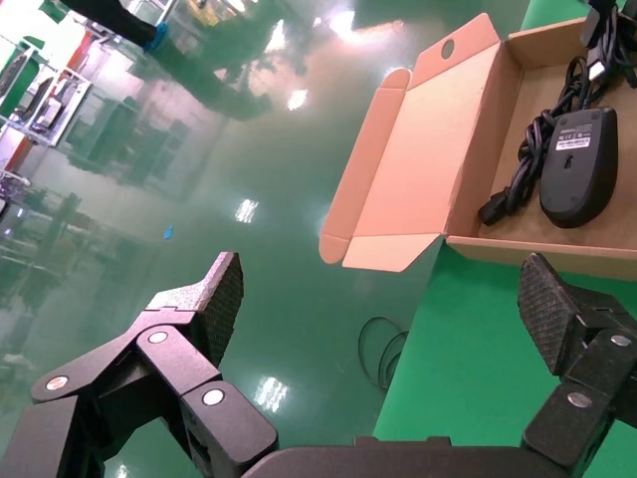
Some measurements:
**Is the surface at (503, 225) or the surface at (636, 210) the nearer one?**
The surface at (636, 210) is nearer.

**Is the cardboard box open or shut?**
Open

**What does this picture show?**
A black two-fingered gripper is held near a green surface with a cardboard box containing a black mouse and a bundled cable, above a shiny green floor.

**Depth reading at the surface at (513, 190)?**
About 41.2 centimetres from the camera.

**Say the depth of the small black oval mouse located at (579, 165).**
About 34.9 centimetres.

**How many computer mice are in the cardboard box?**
There is one mouse in the box.

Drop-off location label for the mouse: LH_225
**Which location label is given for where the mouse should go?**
LH_225

